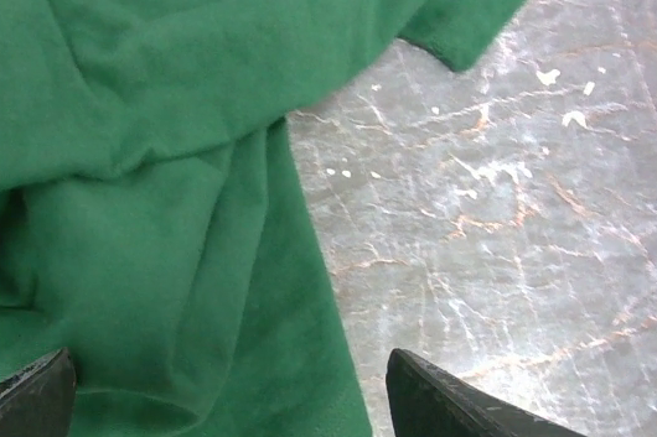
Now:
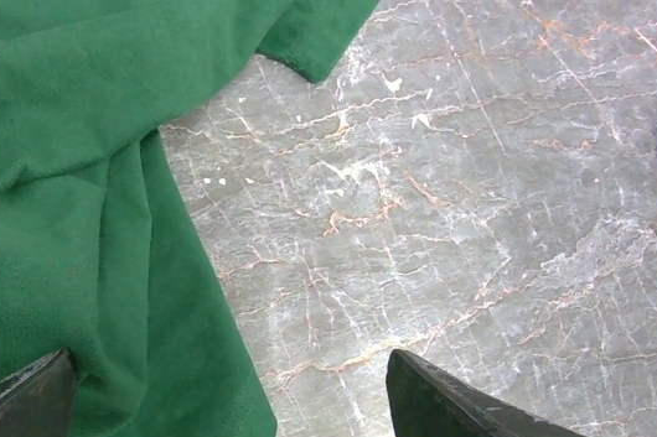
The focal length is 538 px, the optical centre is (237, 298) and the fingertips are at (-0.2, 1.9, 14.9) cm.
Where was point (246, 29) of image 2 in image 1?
[390, 12]
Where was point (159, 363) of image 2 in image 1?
[260, 356]
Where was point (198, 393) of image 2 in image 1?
[296, 391]
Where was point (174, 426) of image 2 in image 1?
[268, 421]
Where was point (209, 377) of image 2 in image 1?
[308, 377]
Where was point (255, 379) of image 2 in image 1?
[356, 385]
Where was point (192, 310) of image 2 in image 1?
[299, 306]
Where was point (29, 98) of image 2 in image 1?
[163, 80]
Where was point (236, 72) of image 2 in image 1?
[373, 58]
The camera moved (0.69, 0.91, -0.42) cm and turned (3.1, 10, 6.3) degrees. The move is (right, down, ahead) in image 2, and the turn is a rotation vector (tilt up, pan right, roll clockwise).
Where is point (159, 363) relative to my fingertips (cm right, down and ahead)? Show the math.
Same point in image 1: (260, 356)
Lens distortion: small
Without the rotation = (260, 356) rotated by (-3.1, -10, -6.3) degrees = (174, 388)
Shift in y = 388 − 363 = 25 px
Pixels from centre = 388 − 298 = 90 px
Depth = (focal length × move down − pixels from centre × move ahead) ÷ shift = (538 × 0.91 − 90 × (-0.42)) ÷ 25 = (489.58 − (-37.8)) ÷ 25 = 527.38 ÷ 25 = 21.1 cm
Right of the camera = (x − centre x) × depth ÷ focal length = (159 − 237) × 21.1 ÷ 538 = -3.1 cm
Down from the camera = (y − centre y) × depth ÷ focal length = (363 − 298) × 21.1 ÷ 538 = 2.5 cm
From the fingertips = (right, down, depth) − fingertips = (-3.1, 2.5, 21.1) − (-0.2, 1.9, 14.9) = (-2.9, 0.6, 6.2) cm
Between the fingers? no
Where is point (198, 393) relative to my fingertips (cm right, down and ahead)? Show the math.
Same point in image 1: (296, 391)
Lens distortion: small
Without the rotation = (296, 391) rotated by (-3.1, -10, -6.3) degrees = (214, 419)
Shift in y = 419 − 393 = 26 px
Pixels from centre = 419 − 298 = 121 px
Depth = (focal length × move down − pixels from centre × move ahead) ÷ shift = (538 × 0.91 − 121 × (-0.42)) ÷ 26 = (489.58 − (-50.82)) ÷ 26 = 540.4 ÷ 26 = 20.8 cm
Right of the camera = (x − centre x) × depth ÷ focal length = (198 − 237) × 20.8 ÷ 538 = -1.5 cm
Down from the camera = (y − centre y) × depth ÷ focal length = (393 − 298) × 20.8 ÷ 538 = 3.7 cm
From the fingertips = (right, down, depth) − fingertips = (-1.5, 3.7, 20.8) − (-0.2, 1.9, 14.9) = (-1.3, 1.8, 5.9) cm
Between the fingers? no
